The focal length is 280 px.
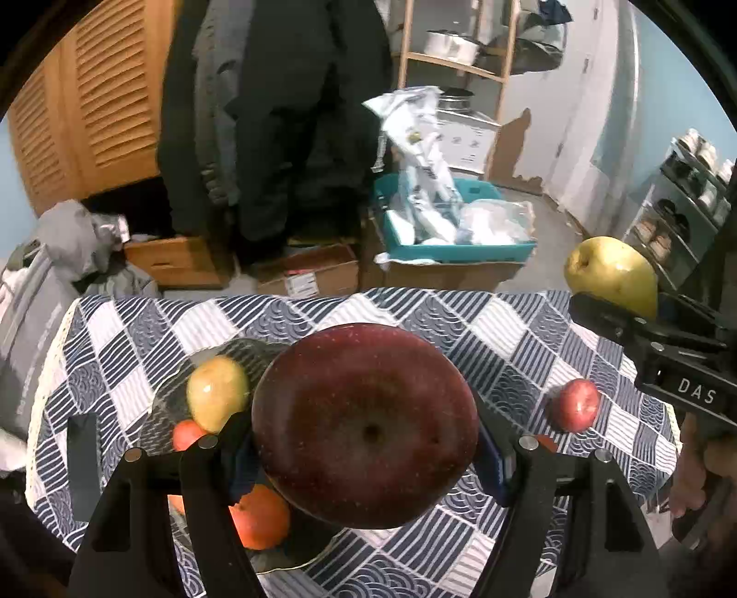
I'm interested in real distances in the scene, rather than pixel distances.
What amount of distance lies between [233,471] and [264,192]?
1.655 ft

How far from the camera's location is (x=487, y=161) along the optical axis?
0.681 metres

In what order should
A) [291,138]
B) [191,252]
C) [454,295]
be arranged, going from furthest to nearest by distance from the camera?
[191,252] → [291,138] → [454,295]

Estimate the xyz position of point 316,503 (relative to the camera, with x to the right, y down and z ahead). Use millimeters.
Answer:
(-14, 54, 65)

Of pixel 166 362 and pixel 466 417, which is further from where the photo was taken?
pixel 166 362

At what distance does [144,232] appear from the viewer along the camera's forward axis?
2.230 feet

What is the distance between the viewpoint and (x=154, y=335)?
0.314m

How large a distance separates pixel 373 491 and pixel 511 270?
65.9 cm

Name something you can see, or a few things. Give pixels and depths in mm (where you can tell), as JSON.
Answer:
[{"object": "small red apple", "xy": [576, 405], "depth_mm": 264}, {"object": "big dark red apple", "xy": [364, 405], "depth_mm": 71}, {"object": "grey bag", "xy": [37, 313]}, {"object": "wooden shelf", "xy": [474, 71]}, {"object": "glass dish", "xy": [231, 345]}, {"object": "yellow-green fruit", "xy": [217, 391], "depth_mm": 241}]

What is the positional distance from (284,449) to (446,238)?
1.841 ft

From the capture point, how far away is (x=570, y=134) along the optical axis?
1.196 m

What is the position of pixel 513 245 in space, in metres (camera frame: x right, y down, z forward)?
(0.321, -0.141, 0.546)

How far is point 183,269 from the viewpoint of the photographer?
2.393 feet

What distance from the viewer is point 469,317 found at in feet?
1.239

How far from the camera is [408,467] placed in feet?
0.219

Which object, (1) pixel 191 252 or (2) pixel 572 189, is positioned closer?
(1) pixel 191 252

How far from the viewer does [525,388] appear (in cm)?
33.6

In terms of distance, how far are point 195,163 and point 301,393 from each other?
571mm
